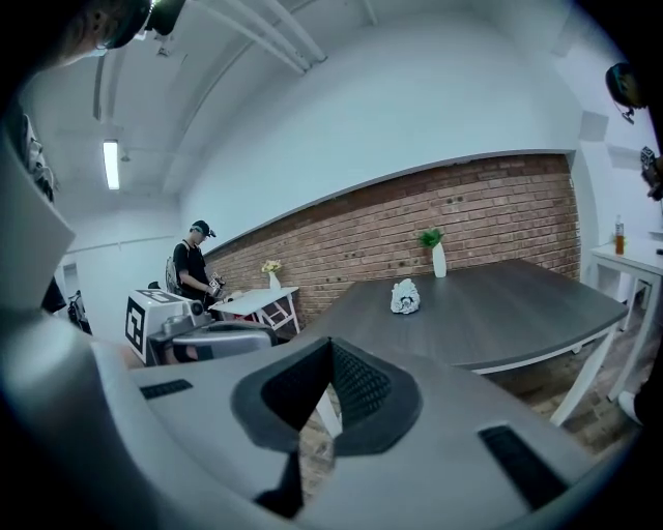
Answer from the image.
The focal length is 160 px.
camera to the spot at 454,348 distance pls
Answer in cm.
32.4 centimeters.
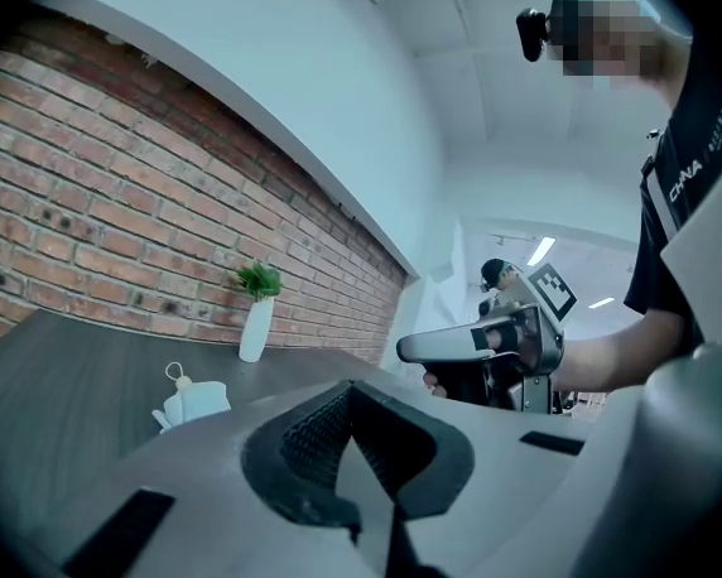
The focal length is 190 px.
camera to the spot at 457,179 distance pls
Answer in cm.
173.4 centimeters.
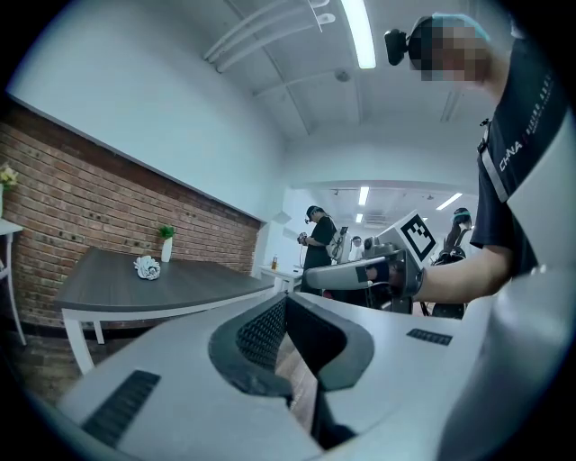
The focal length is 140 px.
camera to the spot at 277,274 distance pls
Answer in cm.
172.7 centimeters.
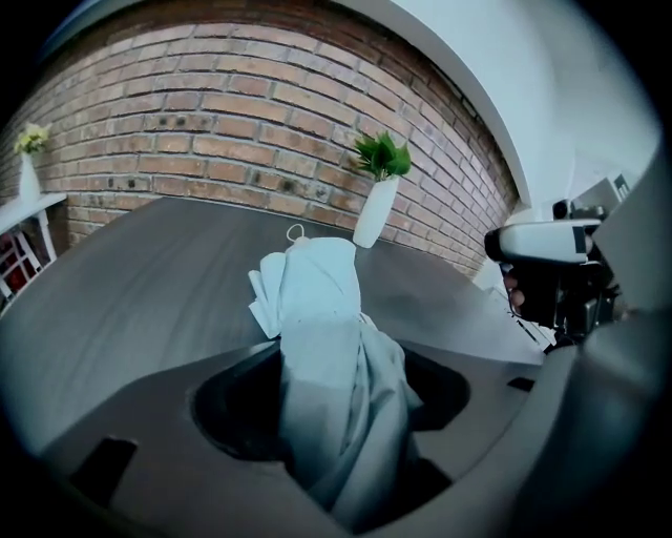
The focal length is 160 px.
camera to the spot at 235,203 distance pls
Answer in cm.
39.3 centimeters.
